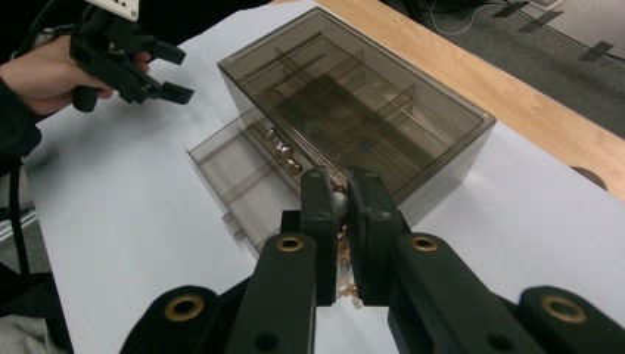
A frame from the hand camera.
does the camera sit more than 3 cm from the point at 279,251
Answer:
yep
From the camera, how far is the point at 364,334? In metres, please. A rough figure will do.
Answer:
Approximately 0.28 m.
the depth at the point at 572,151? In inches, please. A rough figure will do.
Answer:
14 in or so.
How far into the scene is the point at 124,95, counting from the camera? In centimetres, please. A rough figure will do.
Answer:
36 cm, roughly.
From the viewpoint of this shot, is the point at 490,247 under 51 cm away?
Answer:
yep
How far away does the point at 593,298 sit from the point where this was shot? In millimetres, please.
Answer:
Roughly 268 mm.
